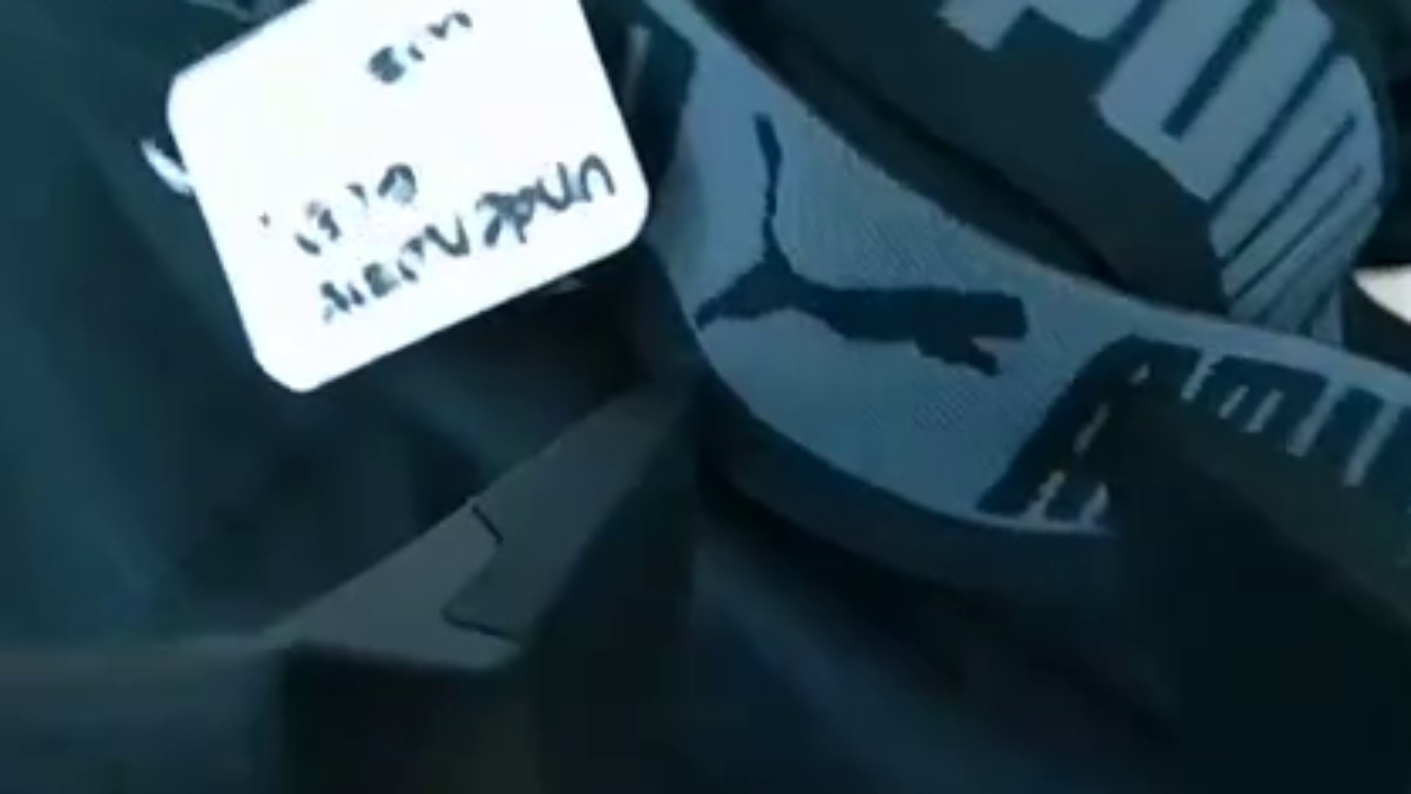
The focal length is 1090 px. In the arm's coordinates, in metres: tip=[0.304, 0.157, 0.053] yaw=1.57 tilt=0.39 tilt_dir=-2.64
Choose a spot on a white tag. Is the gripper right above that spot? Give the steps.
White tag: pixel (400, 146)
Spot straight below the gripper: (915, 423)
Gap right in the picture ≈ -0.050 m
Gap up in the picture ≈ 0.028 m
Picture right, in the arm's axes = (cos(yaw), sin(yaw)) = (cos(1.57), sin(1.57)) = (0.001, 1.000)
Picture up, in the arm's axes = (-sin(yaw), cos(yaw)) = (-1.000, 0.001)
Move = gap right × picture right + gap up × picture up = -0.050 × (0.001, 1.000) + 0.028 × (-1.000, 0.001) = (-0.028, -0.050) m
New position = tip + move = (0.304, 0.157) + (-0.028, -0.050) = (0.276, 0.107) m
Distance to move = √((-0.028)² + (-0.050)²) = 0.057 m
Lined up (within 0.02 m)? 0.057 ≥ 0.02, so no
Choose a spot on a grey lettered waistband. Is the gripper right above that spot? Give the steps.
Grey lettered waistband: pixel (872, 312)
Spot straight below the gripper: (915, 423)
Gap right in the picture ≈ -0.003 m
Gap up in the picture ≈ 0.011 m
Picture right, in the arm's axes = (cos(yaw), sin(yaw)) = (cos(1.57), sin(1.57)) = (0.001, 1.000)
Picture up, in the arm's axes = (-sin(yaw), cos(yaw)) = (-1.000, 0.001)
Move = gap right × picture right + gap up × picture up = -0.003 × (0.001, 1.000) + 0.011 × (-1.000, 0.001) = (-0.011, -0.003) m
New position = tip + move = (0.304, 0.157) + (-0.011, -0.003) = (0.293, 0.154) m
Distance to move = √((-0.011)² + (-0.003)²) = 0.011 m
Lined up (within 0.02 m)? 0.011 < 0.02, so yes
